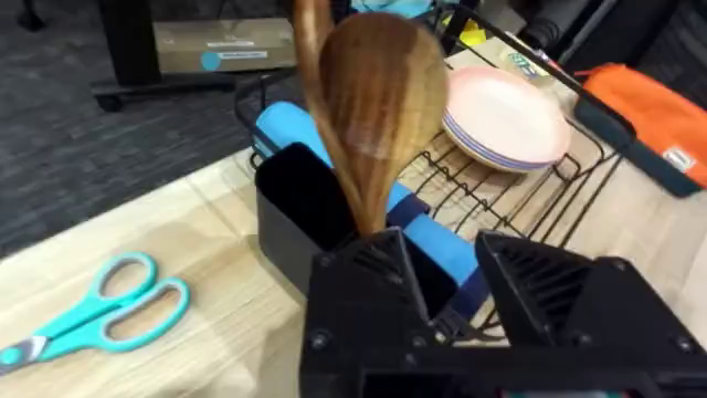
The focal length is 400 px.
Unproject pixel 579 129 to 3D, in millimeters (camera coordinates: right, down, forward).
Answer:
(362, -116, 636)

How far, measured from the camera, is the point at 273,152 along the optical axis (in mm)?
368

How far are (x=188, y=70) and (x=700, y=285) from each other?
174.1 centimetres

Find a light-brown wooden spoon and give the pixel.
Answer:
[380,100]

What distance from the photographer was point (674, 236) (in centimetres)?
55.1

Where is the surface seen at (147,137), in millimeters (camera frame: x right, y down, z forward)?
(-722, -233, 1432)

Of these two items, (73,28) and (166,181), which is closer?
(166,181)

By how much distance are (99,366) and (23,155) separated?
51.79 inches

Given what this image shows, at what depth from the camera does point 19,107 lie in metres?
1.367

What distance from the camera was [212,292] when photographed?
34.8cm

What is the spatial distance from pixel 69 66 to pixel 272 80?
1558mm

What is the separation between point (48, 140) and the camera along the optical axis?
132.0 centimetres

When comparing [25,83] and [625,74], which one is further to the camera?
[25,83]

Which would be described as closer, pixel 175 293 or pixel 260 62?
pixel 175 293

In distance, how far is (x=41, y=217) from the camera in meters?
1.165

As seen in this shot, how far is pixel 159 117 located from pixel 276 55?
0.602 m

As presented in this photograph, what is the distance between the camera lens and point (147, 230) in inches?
14.35

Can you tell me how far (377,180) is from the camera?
23.3 cm
